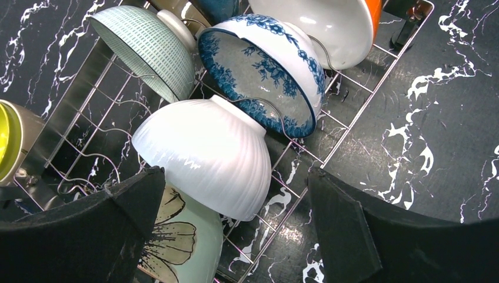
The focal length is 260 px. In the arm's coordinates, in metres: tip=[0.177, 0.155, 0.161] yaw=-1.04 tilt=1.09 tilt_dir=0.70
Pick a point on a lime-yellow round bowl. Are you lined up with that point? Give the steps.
Lime-yellow round bowl: at (11, 151)
Going straight down, the gripper lands at: (247, 176)
Offset right in the picture ≈ -0.313 m
Offset up in the picture ≈ 0.039 m
Picture right, in the arm's axes = (cos(yaw), sin(yaw)) = (cos(-1.04), sin(-1.04)) = (0.506, -0.862)
Picture up, in the arm's axes = (-sin(yaw), cos(yaw)) = (0.862, 0.506)
Move = offset right · picture right + offset up · picture up = -0.313 · (0.506, -0.862) + 0.039 · (0.862, 0.506) = (-0.125, 0.290) m
Target = tip + move = (0.177, 0.155) + (-0.125, 0.290) = (0.052, 0.445) m
Length of the move = √((-0.125)² + 0.290²) = 0.316 m
Lined up (within 0.02 m)? 0.316 ≥ 0.02, so no
